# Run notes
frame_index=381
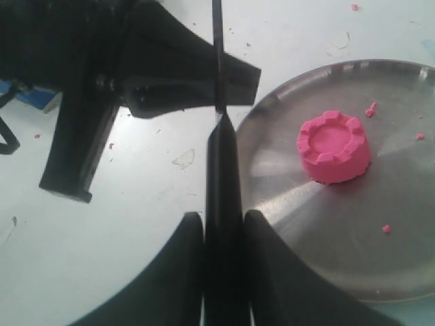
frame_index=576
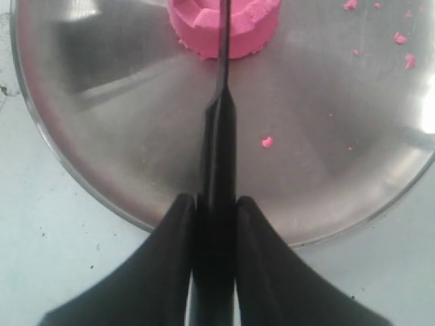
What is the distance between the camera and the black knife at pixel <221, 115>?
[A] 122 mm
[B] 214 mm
A
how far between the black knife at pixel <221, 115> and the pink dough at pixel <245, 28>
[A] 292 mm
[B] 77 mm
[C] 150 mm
B
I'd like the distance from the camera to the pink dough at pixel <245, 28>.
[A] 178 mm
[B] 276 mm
A
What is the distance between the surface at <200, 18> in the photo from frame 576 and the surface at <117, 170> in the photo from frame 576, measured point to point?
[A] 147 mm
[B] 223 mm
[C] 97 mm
C
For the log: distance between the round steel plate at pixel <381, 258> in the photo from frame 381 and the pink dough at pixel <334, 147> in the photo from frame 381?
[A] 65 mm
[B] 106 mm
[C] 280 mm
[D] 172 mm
B
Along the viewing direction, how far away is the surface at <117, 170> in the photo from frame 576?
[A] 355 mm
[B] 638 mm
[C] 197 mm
C
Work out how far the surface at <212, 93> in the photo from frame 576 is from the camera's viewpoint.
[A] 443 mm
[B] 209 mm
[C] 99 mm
B
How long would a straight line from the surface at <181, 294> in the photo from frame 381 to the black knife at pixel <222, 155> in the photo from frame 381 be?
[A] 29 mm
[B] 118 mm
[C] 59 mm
C
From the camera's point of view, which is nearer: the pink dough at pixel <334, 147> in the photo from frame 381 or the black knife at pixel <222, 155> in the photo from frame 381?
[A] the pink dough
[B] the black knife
B
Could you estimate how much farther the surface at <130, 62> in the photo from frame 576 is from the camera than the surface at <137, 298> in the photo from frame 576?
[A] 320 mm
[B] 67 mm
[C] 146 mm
C
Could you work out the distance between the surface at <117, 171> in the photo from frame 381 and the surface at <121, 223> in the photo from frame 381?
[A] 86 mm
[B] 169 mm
A
